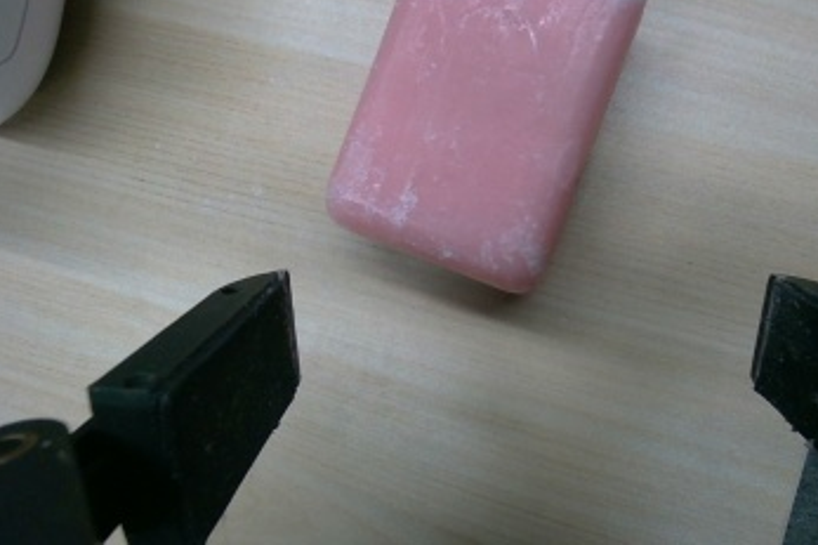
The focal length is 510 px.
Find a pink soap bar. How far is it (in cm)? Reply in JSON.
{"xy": [500, 62], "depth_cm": 10.6}
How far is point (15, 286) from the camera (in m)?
0.16
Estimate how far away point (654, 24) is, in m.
0.13
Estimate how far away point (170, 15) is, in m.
0.15
